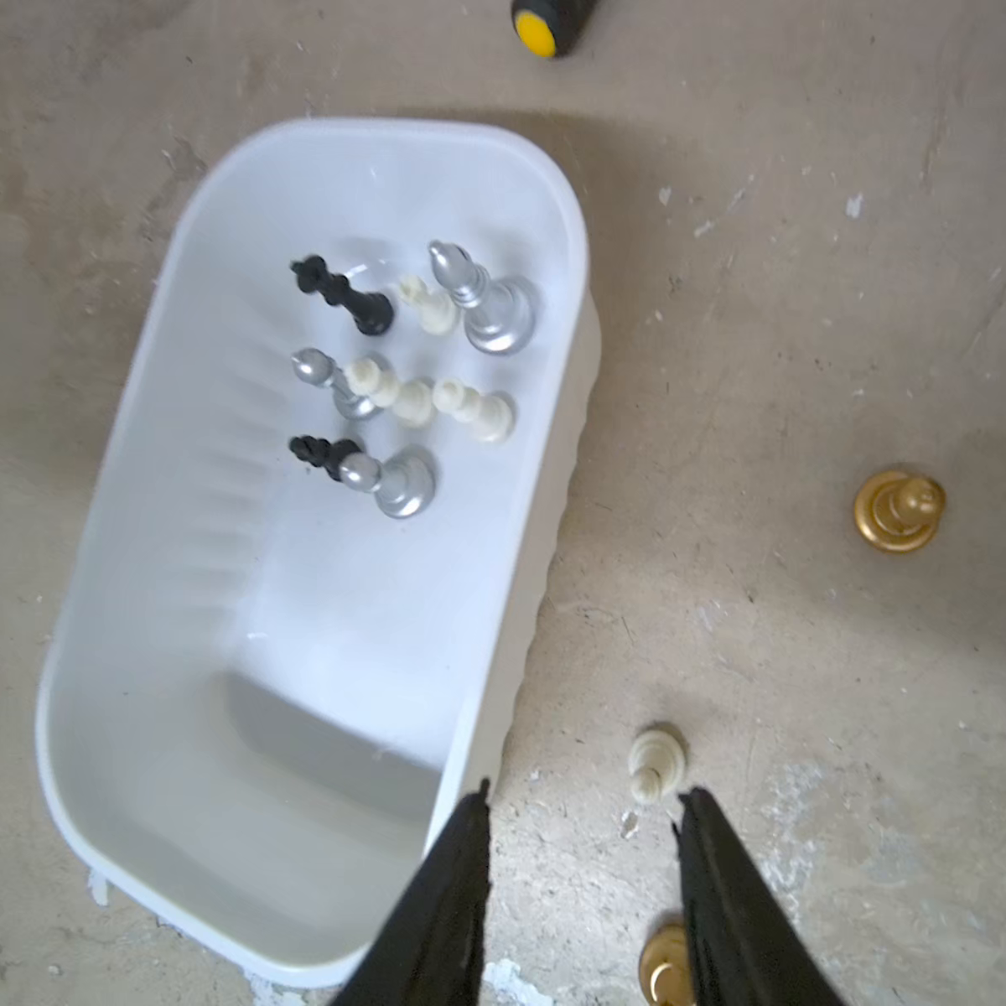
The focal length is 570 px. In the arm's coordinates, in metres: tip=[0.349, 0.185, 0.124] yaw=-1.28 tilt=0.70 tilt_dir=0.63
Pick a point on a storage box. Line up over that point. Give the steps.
Storage box: pixel (129, 487)
Going straight down, the gripper lands at: (669, 715)
Offset right in the image ≈ -0.190 m
Offset up in the image ≈ 0.074 m
Image right, in the arm's axes = (cos(yaw), sin(yaw)) = (cos(-1.28), sin(-1.28)) = (0.287, -0.958)
Image up, in the arm's axes = (-sin(yaw), cos(yaw)) = (0.958, 0.287)
Move = offset right × image right + offset up × image up = -0.190 × (0.287, -0.958) + 0.074 × (0.958, 0.287) = (0.016, 0.203) m
Target = tip + move = (0.349, 0.185) + (0.016, 0.203) = (0.365, 0.388) m
Distance to move = √(0.016² + 0.203²) = 0.204 m
Lined up to begin with (within 0.02 m)? 0.204 ≥ 0.02, so no
